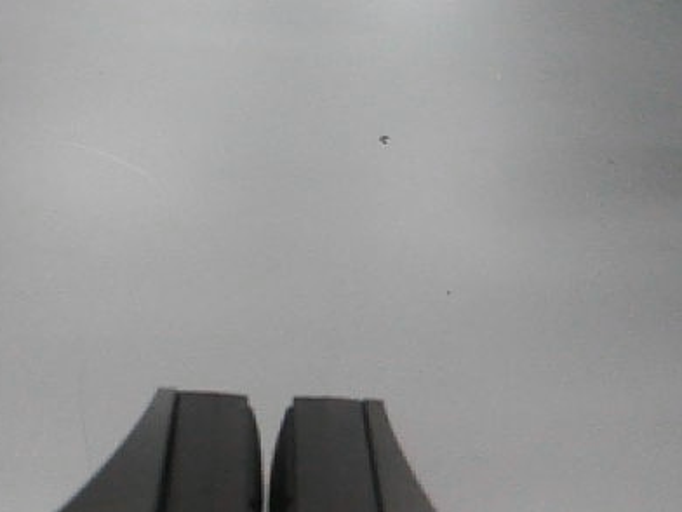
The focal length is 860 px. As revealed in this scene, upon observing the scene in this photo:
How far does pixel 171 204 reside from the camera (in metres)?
1.427

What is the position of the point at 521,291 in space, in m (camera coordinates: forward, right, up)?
(1.429, 0.288, -0.058)

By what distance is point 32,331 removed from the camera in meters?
1.175

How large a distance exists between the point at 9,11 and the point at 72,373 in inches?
34.56

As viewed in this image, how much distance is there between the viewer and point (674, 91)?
1864 mm

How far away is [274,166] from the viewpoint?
1.481 m

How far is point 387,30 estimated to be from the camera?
1.873 meters

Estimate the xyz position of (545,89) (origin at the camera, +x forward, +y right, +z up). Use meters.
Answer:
(1.864, 0.423, 0.347)

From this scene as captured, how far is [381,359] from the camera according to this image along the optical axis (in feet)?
4.228

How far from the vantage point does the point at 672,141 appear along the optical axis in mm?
1773

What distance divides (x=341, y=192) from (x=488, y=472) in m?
0.547

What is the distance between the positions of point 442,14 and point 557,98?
333mm

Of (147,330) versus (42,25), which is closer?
(147,330)

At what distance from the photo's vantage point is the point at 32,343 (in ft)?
3.789

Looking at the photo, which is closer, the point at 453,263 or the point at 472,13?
the point at 453,263

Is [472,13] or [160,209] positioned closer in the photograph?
[160,209]

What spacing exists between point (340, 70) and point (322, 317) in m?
0.635

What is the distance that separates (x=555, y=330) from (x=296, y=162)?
507 millimetres

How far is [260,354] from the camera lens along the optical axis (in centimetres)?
127.1

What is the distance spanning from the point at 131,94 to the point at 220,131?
19.2cm

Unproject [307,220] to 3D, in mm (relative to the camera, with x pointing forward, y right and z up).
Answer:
(1393, -55, 58)
